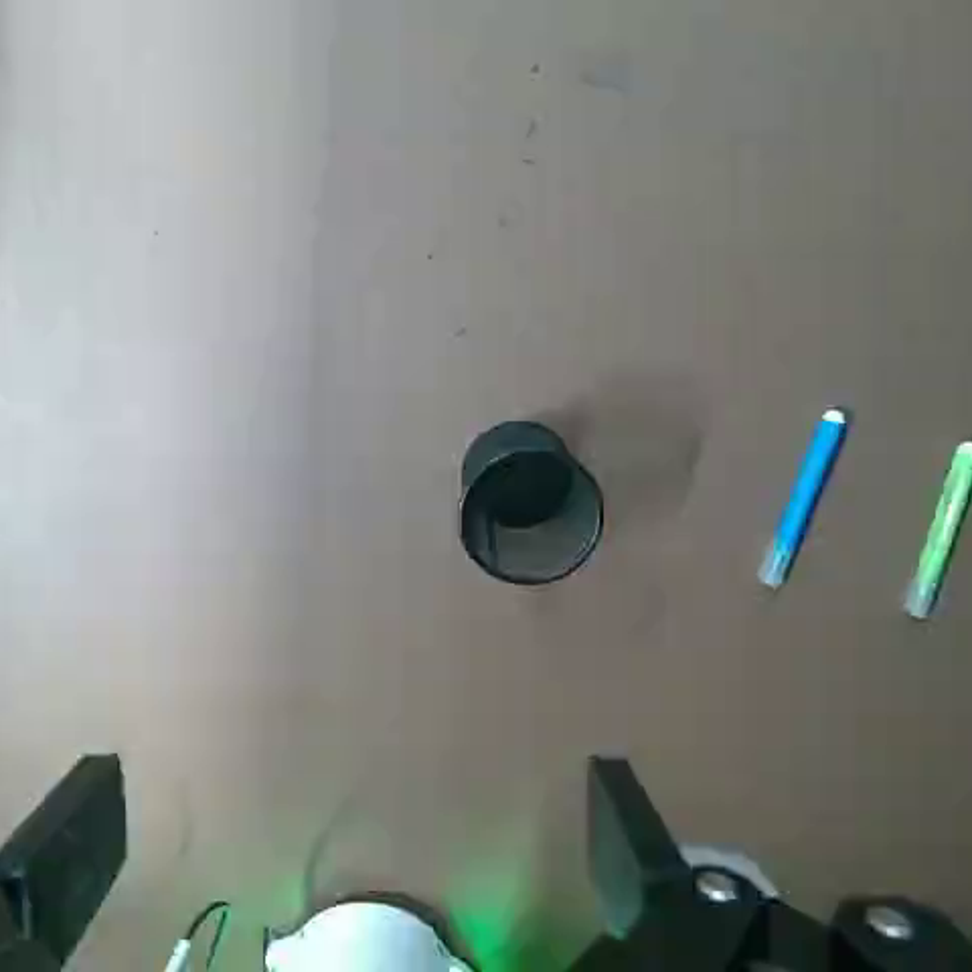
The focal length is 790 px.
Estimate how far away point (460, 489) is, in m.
0.583
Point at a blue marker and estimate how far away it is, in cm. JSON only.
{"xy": [831, 430], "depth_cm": 55.3}
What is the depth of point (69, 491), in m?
0.607
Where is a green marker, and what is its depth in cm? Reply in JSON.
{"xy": [964, 464], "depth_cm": 55.3}
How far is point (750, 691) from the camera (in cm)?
61.5
